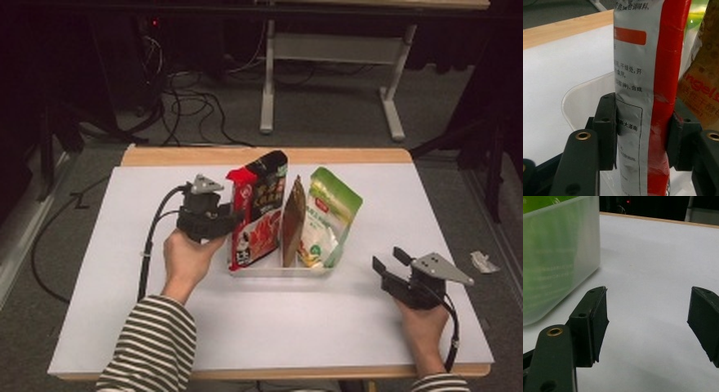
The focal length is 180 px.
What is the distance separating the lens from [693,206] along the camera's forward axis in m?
1.42

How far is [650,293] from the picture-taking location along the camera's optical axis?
0.19 m

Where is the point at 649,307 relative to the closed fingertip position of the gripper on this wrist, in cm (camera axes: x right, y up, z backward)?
(1.2, -0.7, -6.6)

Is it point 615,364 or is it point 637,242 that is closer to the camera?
point 615,364

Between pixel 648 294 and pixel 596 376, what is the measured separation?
100 mm

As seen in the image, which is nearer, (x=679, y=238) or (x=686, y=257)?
(x=686, y=257)

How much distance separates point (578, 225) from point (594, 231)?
0.03 m

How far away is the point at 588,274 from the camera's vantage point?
212 mm

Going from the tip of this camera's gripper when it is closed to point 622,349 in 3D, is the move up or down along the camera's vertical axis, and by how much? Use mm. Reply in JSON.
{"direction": "down", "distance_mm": 38}

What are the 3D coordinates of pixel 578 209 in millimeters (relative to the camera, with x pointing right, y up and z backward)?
(-37, 75, -159)

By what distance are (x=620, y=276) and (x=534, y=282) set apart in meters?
0.10

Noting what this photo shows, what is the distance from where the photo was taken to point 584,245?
185 millimetres

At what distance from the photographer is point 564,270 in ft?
0.56

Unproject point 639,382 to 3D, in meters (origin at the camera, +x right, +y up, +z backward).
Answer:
(0.013, -0.061, -0.121)

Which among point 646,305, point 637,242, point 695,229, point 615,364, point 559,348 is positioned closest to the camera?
point 559,348

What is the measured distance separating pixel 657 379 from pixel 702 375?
3.3cm

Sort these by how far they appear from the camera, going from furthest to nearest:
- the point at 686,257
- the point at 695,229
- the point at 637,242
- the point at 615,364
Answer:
the point at 695,229 → the point at 637,242 → the point at 686,257 → the point at 615,364

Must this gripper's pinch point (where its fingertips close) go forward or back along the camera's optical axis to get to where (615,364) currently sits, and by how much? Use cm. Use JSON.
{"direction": "forward", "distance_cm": 2.1}

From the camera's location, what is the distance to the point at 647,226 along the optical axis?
351 millimetres

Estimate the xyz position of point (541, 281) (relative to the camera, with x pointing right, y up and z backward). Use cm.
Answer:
(-6.4, 1.0, -14.9)

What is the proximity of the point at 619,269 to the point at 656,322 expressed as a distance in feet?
0.32

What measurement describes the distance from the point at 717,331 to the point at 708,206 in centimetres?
161.6

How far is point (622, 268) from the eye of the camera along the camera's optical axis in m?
0.24

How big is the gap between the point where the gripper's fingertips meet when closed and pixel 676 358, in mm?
55

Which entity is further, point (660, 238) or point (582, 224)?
point (660, 238)

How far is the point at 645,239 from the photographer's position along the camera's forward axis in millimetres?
303

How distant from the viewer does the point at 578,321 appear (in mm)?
74
